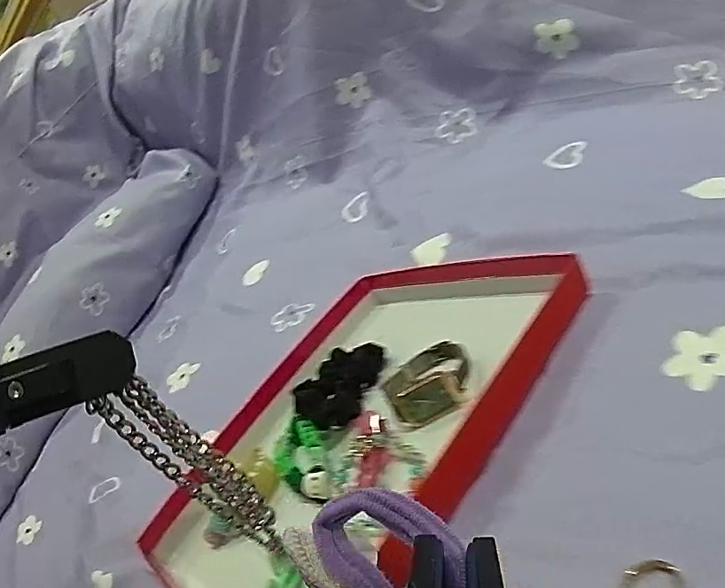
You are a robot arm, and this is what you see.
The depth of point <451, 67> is 54 centimetres.
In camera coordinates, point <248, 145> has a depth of 78 centimetres.
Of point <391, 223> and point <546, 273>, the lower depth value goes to point <546, 273>.
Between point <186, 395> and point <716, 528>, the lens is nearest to point <716, 528>.
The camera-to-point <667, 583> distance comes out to 15 centimetres.
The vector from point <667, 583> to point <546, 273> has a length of 22 centimetres.
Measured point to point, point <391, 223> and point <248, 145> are 34 centimetres apart.
